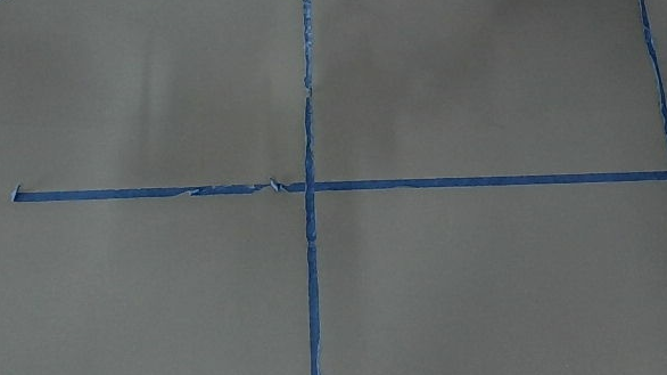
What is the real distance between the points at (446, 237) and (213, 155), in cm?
26.3
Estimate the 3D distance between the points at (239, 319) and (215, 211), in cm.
11.3
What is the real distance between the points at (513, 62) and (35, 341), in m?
0.58
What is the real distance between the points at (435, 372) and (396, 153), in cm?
22.8
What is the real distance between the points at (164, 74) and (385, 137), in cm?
25.7
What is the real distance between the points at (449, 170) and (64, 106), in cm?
42.5
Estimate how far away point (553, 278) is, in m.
0.81
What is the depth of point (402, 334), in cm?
78.1
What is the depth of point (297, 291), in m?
0.79
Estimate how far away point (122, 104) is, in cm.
87.0
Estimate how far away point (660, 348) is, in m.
0.78
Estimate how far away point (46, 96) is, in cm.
86.1
